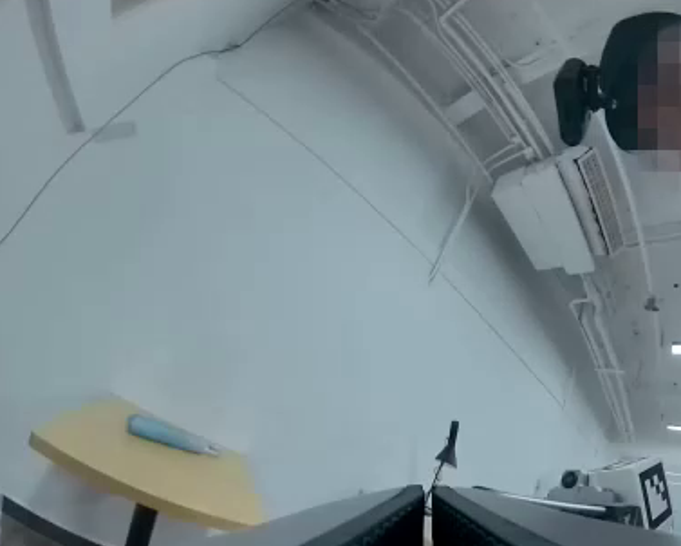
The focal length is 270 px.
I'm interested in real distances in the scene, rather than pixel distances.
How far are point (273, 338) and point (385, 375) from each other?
2.044 feet

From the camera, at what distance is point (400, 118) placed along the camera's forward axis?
1.836 metres

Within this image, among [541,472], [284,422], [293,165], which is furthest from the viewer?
[541,472]

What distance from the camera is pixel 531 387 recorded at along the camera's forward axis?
1.967 metres

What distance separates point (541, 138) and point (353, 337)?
178.4 centimetres

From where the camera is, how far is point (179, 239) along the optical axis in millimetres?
1166

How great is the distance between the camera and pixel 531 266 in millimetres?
2263

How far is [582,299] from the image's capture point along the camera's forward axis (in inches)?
71.51

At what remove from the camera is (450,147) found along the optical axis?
199.9 cm

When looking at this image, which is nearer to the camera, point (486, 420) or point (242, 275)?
point (242, 275)

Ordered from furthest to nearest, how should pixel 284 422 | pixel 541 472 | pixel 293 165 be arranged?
pixel 541 472
pixel 293 165
pixel 284 422

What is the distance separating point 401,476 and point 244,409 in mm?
984

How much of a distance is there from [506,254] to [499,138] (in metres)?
0.943

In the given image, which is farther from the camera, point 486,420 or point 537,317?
point 537,317

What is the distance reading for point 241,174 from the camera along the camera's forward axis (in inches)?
52.55

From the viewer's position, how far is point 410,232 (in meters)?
1.678

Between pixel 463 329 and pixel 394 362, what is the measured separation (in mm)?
616

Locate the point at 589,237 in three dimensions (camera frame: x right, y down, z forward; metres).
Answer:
(1.756, -0.383, 1.512)

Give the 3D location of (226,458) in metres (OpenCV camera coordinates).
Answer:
(-0.480, 0.662, 0.907)

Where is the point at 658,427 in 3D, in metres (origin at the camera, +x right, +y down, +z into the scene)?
(5.665, 2.481, 2.212)

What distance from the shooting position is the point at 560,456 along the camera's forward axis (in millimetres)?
2051

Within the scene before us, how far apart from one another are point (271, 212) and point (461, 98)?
148.1 centimetres

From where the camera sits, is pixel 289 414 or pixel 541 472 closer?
pixel 289 414
